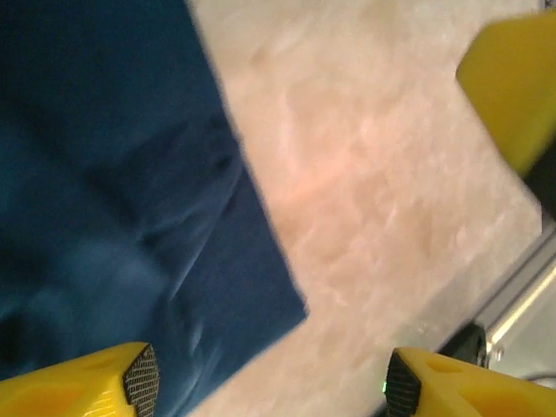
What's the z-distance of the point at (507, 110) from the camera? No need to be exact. 0.09 m.
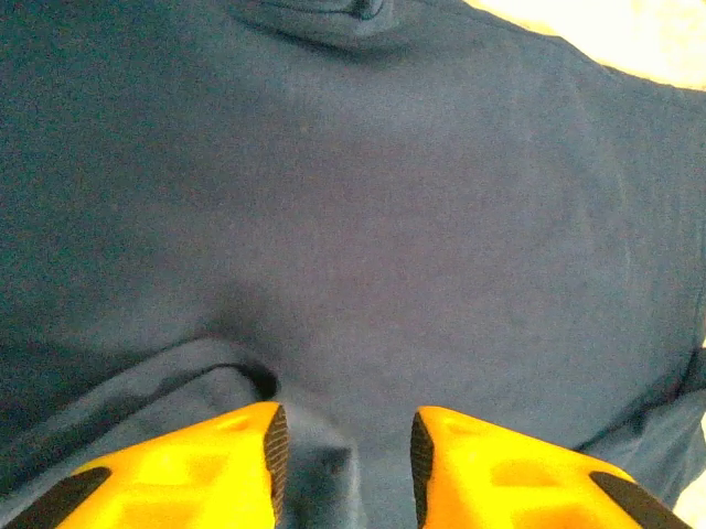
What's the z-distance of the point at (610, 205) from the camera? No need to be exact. 0.27 m.
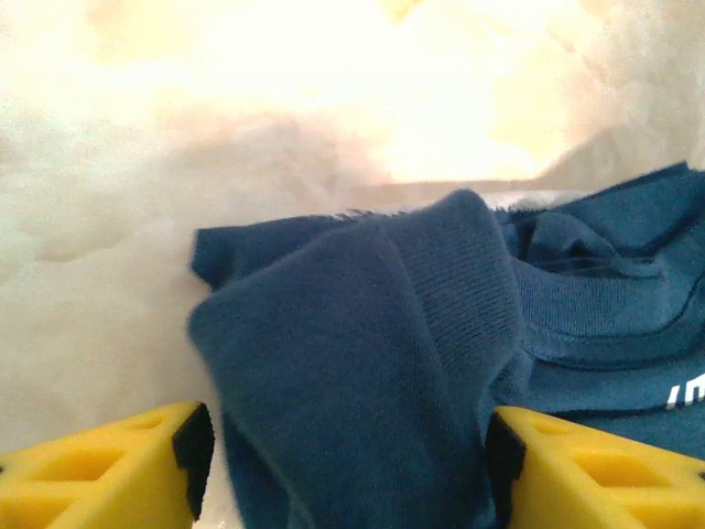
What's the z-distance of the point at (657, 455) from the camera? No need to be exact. 0.07 m.
